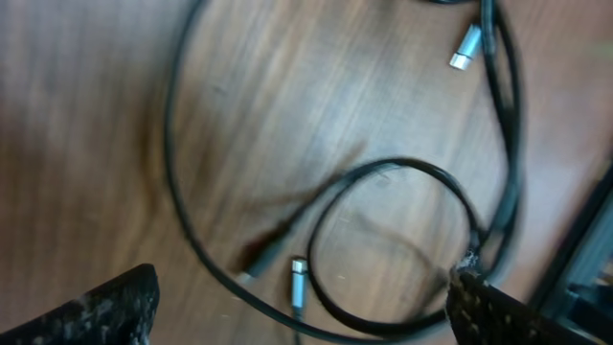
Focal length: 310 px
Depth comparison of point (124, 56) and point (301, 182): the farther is point (301, 182).
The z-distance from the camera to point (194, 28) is 12.9 centimeters.
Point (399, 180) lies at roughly 20.0 centimeters from the camera.
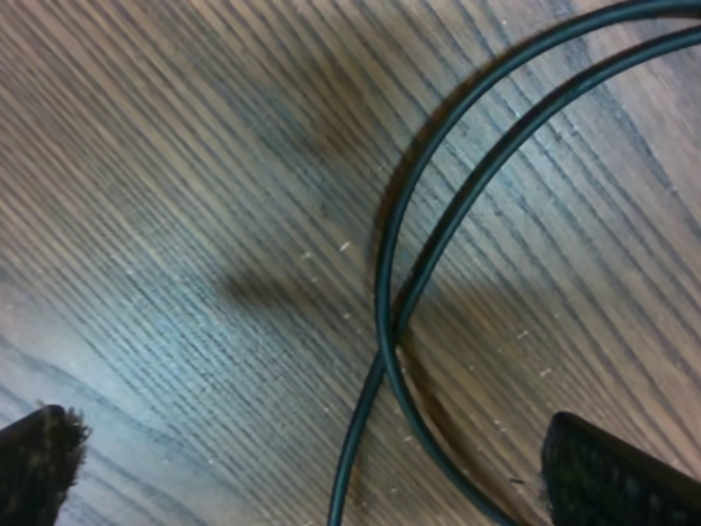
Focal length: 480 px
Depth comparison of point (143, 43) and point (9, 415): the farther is point (9, 415).
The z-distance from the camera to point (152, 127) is 12.2 centimeters.
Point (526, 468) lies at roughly 14.3 centimeters from the camera.
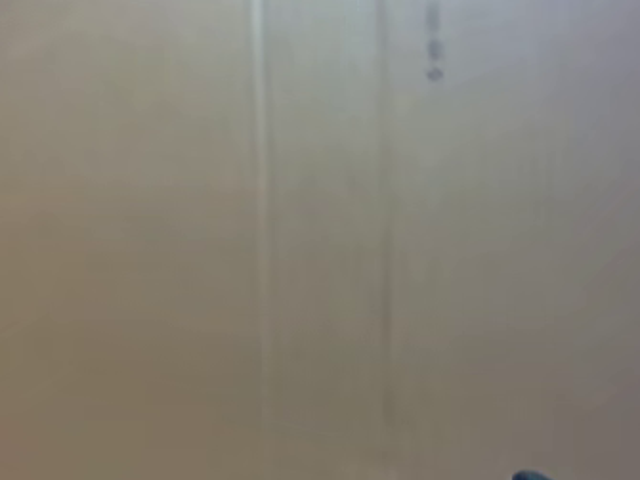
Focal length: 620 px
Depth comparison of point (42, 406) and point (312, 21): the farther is point (42, 406).
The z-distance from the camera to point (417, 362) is 64.4 centimeters.
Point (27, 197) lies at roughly 81.7 centimeters from the camera.
